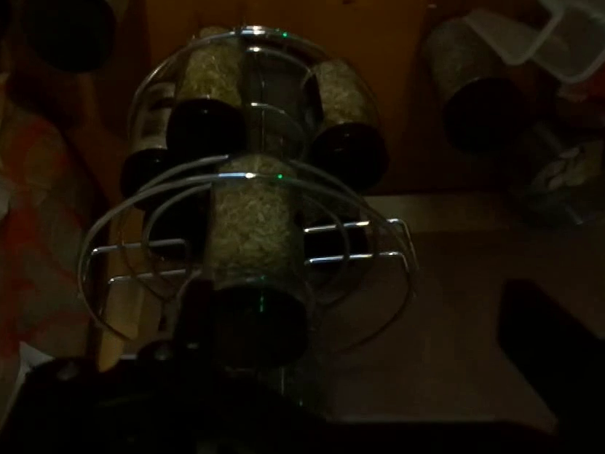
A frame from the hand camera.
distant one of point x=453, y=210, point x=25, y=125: Point x=453, y=210
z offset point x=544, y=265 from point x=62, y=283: 0.105 metres
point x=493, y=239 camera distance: 0.452 metres
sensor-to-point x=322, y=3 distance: 0.348 metres
